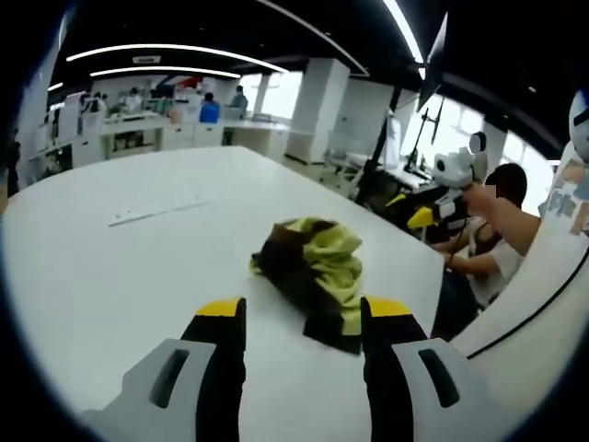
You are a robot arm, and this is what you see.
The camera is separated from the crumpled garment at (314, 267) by 27.6 cm.
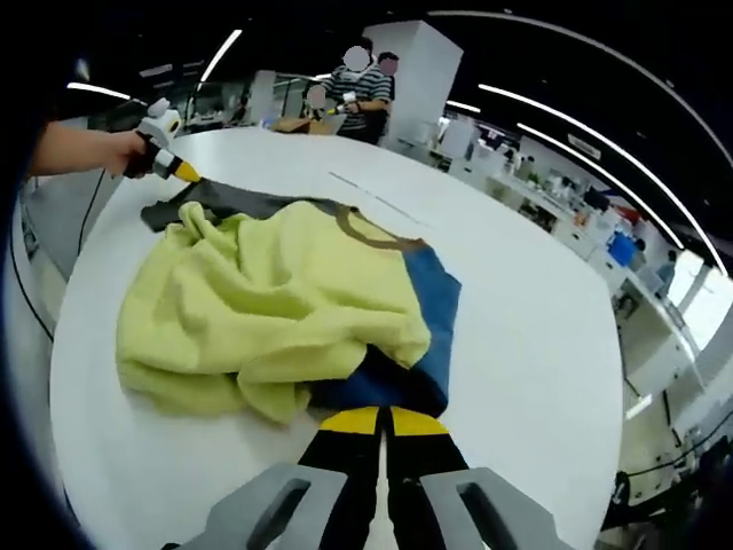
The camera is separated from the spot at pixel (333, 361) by 10.5 cm.
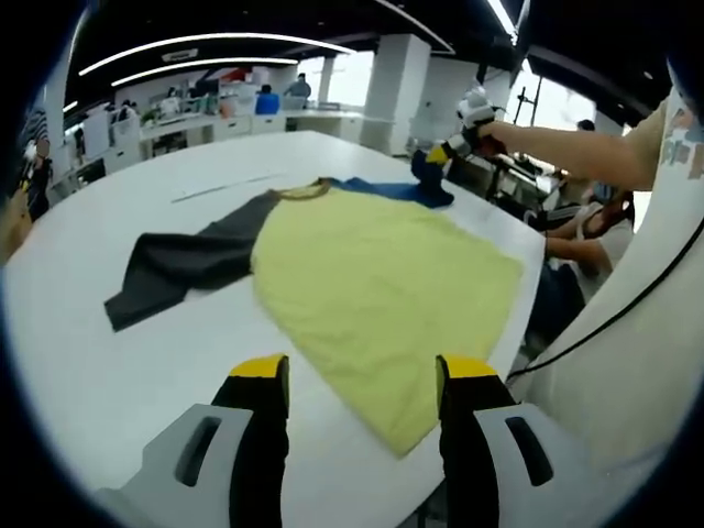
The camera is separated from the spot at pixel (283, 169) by 52.5 cm.
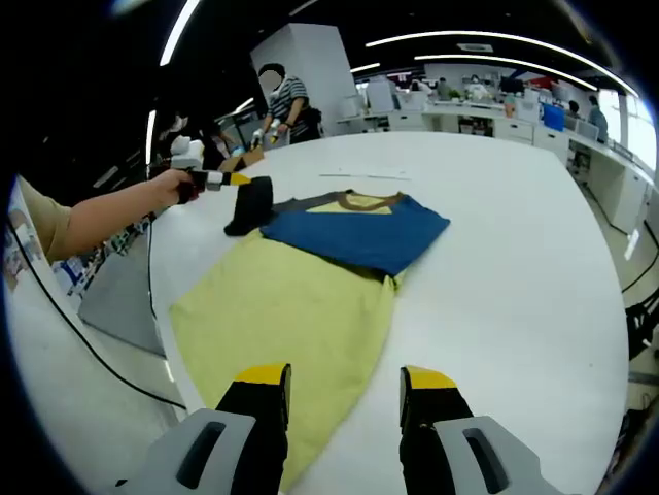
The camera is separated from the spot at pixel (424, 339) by 17.2 cm.
